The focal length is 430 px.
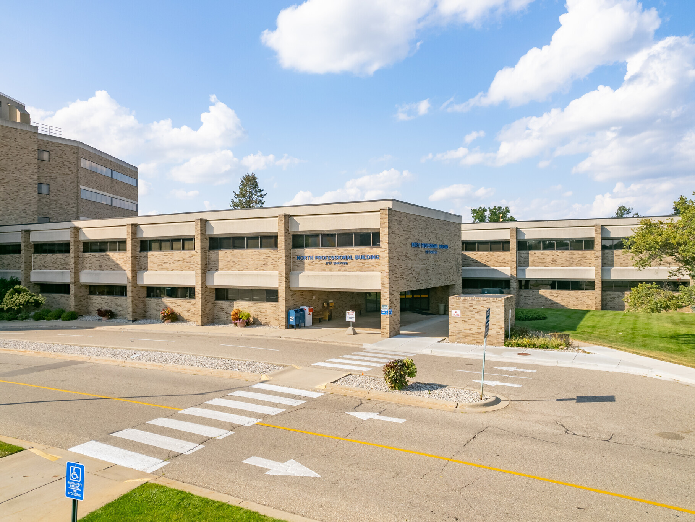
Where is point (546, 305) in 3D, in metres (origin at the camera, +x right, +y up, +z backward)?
(19.58, -4.34, -42.04)

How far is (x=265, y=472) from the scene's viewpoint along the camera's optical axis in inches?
376

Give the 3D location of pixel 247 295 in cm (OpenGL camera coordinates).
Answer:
(-770, -267, -3363)

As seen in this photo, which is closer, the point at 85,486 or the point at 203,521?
the point at 203,521

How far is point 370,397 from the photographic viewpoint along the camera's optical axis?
49.7ft

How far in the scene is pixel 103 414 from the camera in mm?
13646

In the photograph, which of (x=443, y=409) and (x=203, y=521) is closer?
(x=203, y=521)

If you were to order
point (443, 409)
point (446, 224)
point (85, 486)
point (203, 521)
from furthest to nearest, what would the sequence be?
1. point (446, 224)
2. point (443, 409)
3. point (85, 486)
4. point (203, 521)

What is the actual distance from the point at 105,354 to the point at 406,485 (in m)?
19.6

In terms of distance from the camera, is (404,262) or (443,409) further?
(404,262)

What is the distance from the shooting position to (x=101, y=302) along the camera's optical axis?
40.2m

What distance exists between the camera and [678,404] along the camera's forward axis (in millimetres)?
14260

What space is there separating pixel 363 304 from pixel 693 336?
24.4 metres

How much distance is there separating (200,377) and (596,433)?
14.5 meters

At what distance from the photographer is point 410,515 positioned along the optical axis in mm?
7802

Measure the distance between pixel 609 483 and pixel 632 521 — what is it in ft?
4.48

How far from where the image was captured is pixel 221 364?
1989cm

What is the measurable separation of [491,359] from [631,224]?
27.0 meters

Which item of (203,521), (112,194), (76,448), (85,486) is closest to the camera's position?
(203,521)

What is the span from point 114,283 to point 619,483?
39198 mm

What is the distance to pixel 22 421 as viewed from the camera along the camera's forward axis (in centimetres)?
1309

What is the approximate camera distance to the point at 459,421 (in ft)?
41.5

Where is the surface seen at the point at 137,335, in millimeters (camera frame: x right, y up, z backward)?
(-14462, -5129, -30230)
